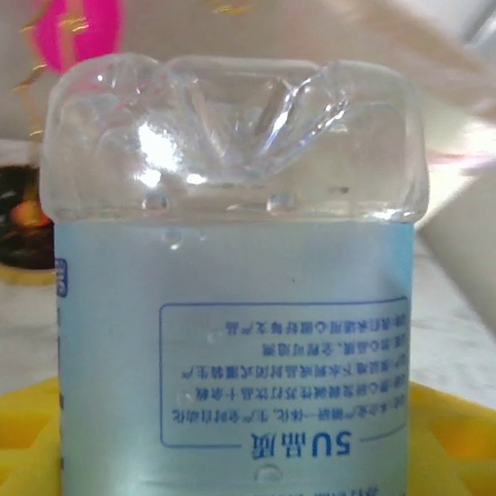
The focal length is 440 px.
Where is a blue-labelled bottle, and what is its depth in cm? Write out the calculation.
Pixel: (234, 201)
Endpoints: (57, 289), (410, 289)
Span in the image = 410 - 57 = 353 px
Real span ≈ 4.7 cm
Depth = focal length * real span / span in the image = 440 * 4.7 / 353 = 5.9 cm
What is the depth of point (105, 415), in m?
0.05
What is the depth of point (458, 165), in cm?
38.1
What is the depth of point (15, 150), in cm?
53.0
